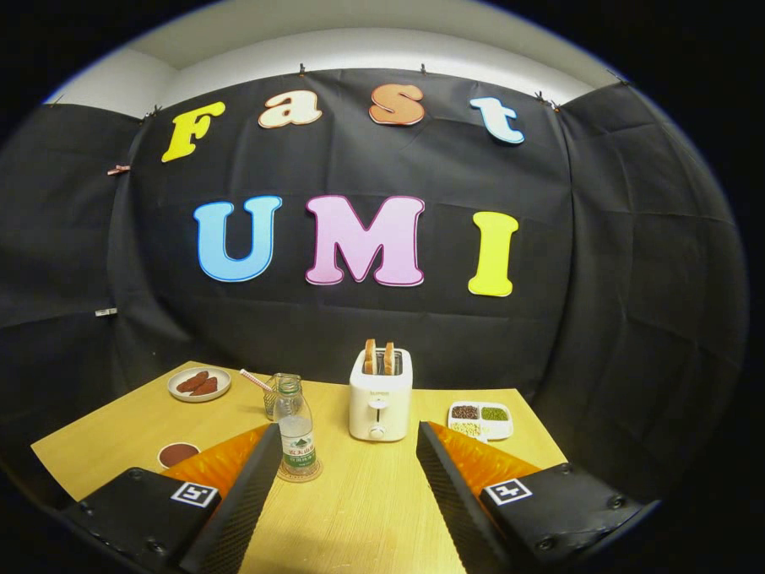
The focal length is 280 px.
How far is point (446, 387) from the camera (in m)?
0.84
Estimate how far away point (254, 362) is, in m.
0.90
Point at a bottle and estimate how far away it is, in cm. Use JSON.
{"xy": [294, 420], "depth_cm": 36.7}
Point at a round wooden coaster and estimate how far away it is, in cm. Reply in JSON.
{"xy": [286, 475], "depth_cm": 39.2}
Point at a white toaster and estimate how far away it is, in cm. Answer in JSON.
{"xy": [380, 406], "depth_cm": 46.9}
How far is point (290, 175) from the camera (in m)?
0.74
